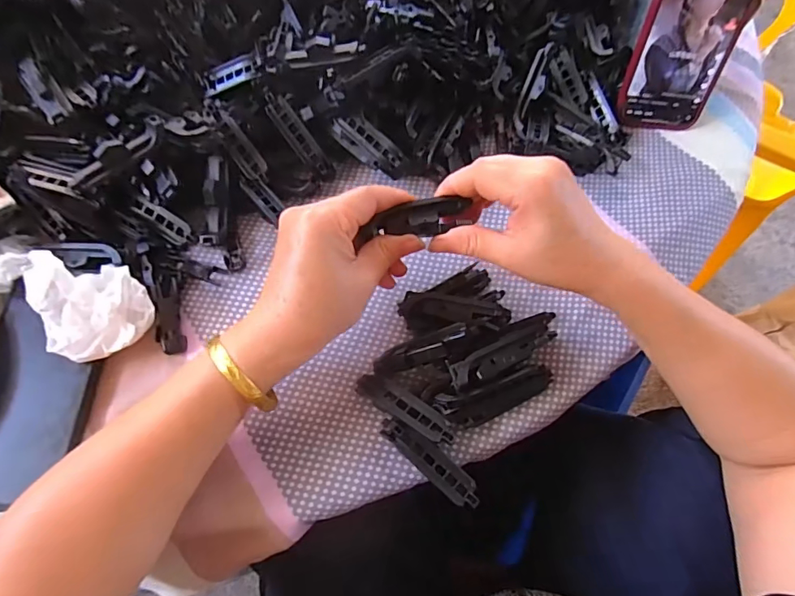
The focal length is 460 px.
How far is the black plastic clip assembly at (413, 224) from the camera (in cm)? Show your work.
Edge pixels: (356, 232), (472, 208)
Actual size: about 7.5 cm
Size in pixels = sqrt((472 - 356)^2 + (232 - 208)^2) = 118 px
Depth = focal length * actual size / size in pixels = 460 * 7.5 / 118 = 29.2 cm
